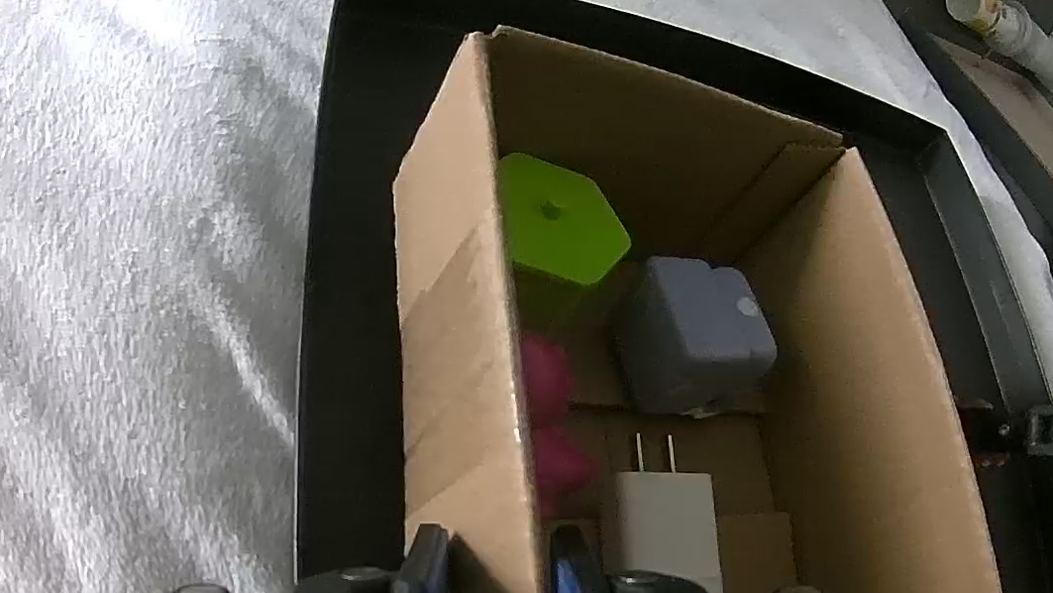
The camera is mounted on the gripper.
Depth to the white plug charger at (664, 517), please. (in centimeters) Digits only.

22.1

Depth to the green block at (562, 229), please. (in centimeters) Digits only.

22.9

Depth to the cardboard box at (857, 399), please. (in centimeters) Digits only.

23.6

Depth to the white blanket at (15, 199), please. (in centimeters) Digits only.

23.2

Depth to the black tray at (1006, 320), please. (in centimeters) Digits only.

38.2

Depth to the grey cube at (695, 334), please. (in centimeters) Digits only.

23.2

